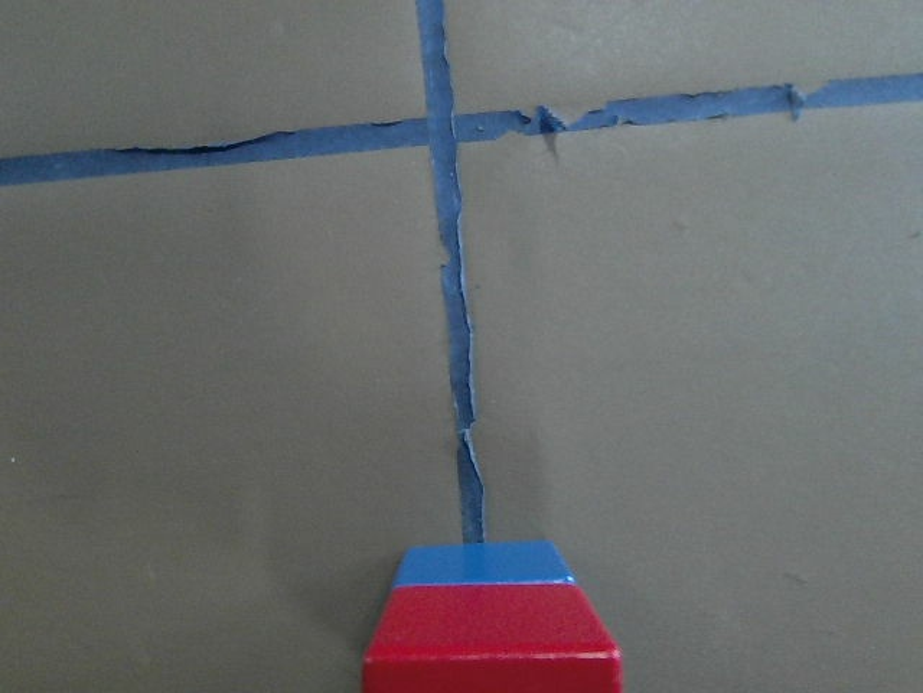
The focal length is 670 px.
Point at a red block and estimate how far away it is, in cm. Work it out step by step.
Location: (456, 638)
Endpoints: (374, 638), (612, 638)
Apparent size = 612 - 374 = 238 px
Physical size ≈ 5.0 cm
Depth = focal length * physical size / apparent size = 670 * 5.0 / 238 = 14.1 cm
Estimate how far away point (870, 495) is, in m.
0.23
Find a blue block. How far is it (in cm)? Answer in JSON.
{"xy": [550, 566], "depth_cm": 19.2}
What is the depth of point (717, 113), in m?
0.24
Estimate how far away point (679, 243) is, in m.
0.23
